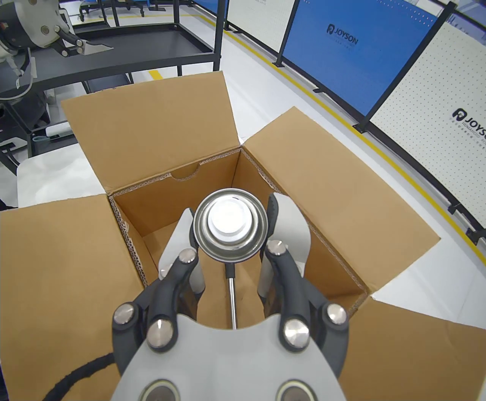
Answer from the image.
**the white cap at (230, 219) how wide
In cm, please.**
2.3 centimetres.

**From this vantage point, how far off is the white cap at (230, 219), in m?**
0.096 metres.

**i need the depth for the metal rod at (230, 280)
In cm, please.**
34.3 centimetres.

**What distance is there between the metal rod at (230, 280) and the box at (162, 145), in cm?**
25.9 centimetres.

